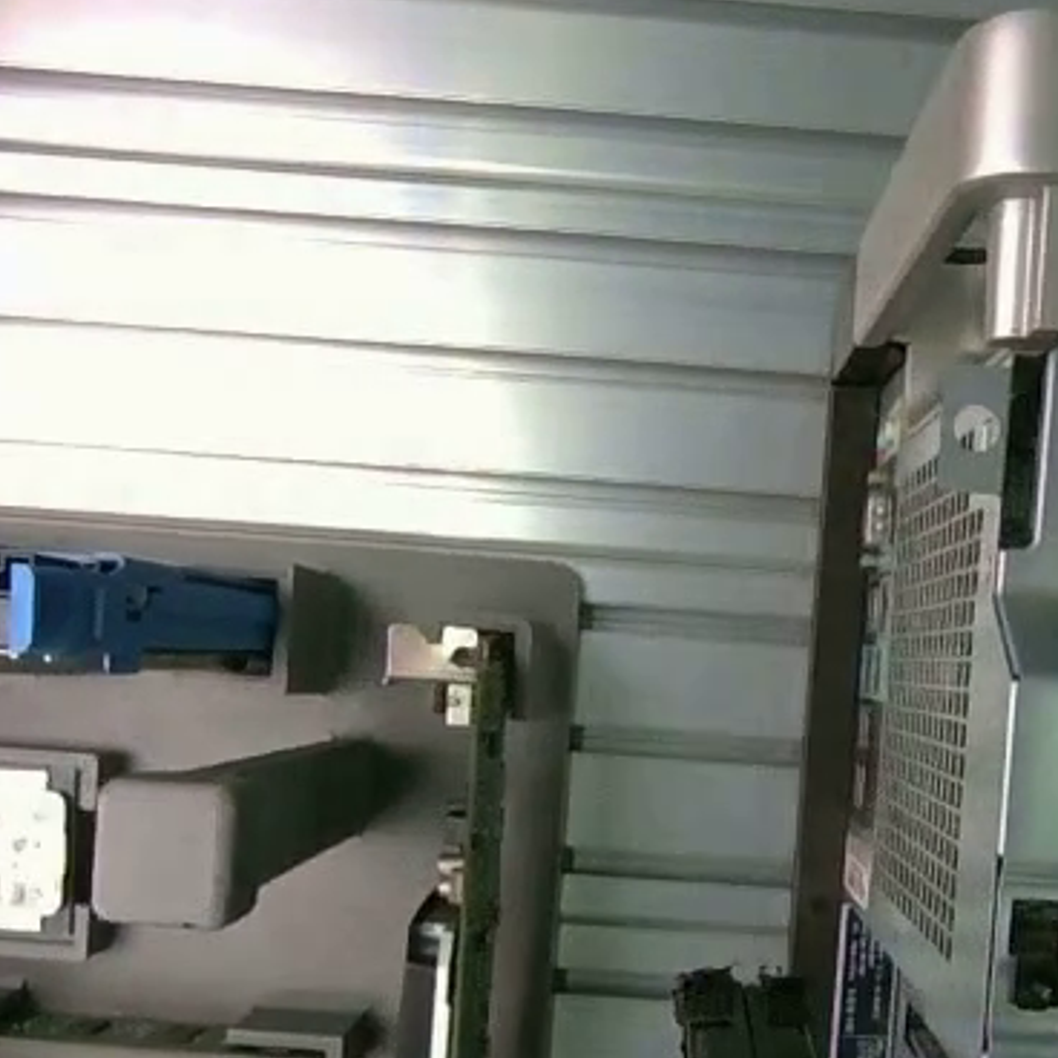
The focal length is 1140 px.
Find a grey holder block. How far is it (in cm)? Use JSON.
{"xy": [188, 840], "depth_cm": 22.1}
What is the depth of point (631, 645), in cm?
36.5
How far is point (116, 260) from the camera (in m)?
0.363
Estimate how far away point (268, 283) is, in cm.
36.3
